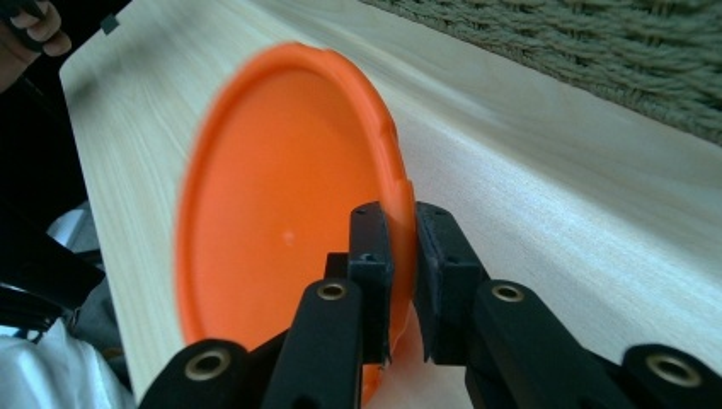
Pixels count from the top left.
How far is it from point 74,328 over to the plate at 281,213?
Measured in 3D, the distance from point 74,328 to the plate at 281,213 is 31.5 cm.

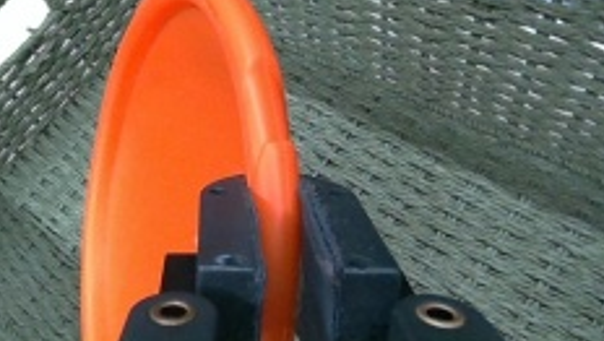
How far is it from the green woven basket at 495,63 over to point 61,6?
Measured in 3D, the distance from the green woven basket at 495,63 to point 61,6 is 25.8 cm.

